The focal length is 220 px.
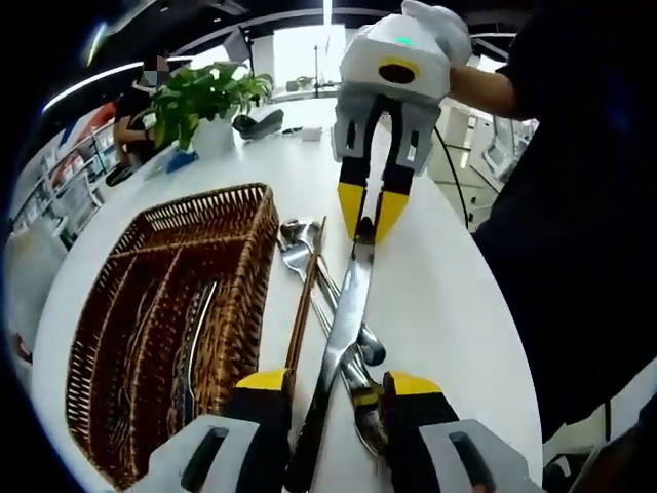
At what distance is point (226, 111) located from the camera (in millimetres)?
409

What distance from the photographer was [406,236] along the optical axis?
0.804 ft

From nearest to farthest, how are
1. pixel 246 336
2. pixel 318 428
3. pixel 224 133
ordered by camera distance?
pixel 318 428
pixel 246 336
pixel 224 133

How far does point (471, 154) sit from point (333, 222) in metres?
2.271

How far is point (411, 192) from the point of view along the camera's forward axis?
31.1cm

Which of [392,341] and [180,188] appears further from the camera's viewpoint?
[180,188]

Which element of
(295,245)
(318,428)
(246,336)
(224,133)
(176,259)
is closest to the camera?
(318,428)

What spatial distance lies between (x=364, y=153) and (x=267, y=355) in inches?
6.98

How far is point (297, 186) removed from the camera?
325 millimetres

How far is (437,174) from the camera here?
5.539 feet

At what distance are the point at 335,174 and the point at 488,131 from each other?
1.978 meters

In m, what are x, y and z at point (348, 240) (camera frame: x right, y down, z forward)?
(0.009, -0.027, 0.240)

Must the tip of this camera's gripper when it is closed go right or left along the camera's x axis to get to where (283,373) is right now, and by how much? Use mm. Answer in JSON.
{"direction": "left", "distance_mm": 26}

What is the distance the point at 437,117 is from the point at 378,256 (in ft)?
0.489

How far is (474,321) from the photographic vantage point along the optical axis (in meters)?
0.171

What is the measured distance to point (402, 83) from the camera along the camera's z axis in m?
0.103

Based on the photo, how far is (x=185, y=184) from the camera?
38.5cm

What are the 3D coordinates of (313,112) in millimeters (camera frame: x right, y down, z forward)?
(-124, -700, 810)

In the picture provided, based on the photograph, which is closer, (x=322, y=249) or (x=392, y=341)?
(x=392, y=341)

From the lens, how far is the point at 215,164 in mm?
437

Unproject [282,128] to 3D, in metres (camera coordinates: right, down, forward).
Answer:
(-0.195, -0.459, 0.608)

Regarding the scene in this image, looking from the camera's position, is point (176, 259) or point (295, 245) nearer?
point (176, 259)

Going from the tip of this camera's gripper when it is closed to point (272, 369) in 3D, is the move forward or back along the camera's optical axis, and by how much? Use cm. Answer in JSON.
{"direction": "forward", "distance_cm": 2.5}

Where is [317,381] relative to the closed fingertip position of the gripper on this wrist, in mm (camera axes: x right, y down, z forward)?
(-14, 32, 15)

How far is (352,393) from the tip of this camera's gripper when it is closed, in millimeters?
44

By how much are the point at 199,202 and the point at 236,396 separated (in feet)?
0.864

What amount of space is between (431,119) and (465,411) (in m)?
0.234
